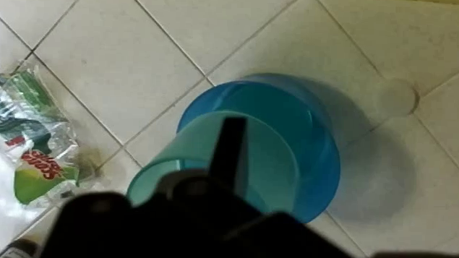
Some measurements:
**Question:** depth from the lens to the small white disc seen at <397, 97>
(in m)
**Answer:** 0.377 m

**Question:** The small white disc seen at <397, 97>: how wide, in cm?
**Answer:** 2.9 cm

